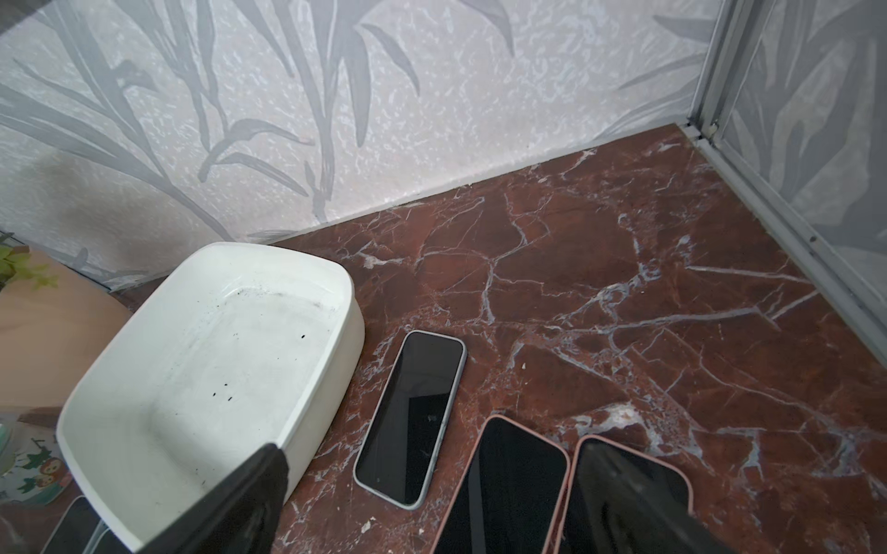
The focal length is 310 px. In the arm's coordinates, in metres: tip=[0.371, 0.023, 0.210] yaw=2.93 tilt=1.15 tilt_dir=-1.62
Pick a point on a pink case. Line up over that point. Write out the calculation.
Pink case: at (494, 416)
Spot straight below the gripper: (520, 508)
Gap right in the picture ~ -0.013 m
Gap up in the picture ~ 0.065 m
Picture right, in the arm's axes = (cos(yaw), sin(yaw)) = (cos(2.93), sin(2.93)) = (-0.978, 0.210)
Picture up, in the arm's axes = (-sin(yaw), cos(yaw)) = (-0.210, -0.978)
Move = gap right * picture right + gap up * picture up = -0.013 * (-0.978, 0.210) + 0.065 * (-0.210, -0.978) = (-0.001, -0.066) m
Goal = tip + move = (0.371, 0.023) + (-0.001, -0.066) = (0.370, -0.043) m
Distance to move = sqrt((-0.001)**2 + (-0.066)**2) = 0.066 m
Lined up before moving (within 0.02 m)? 0.066 >= 0.02, so no
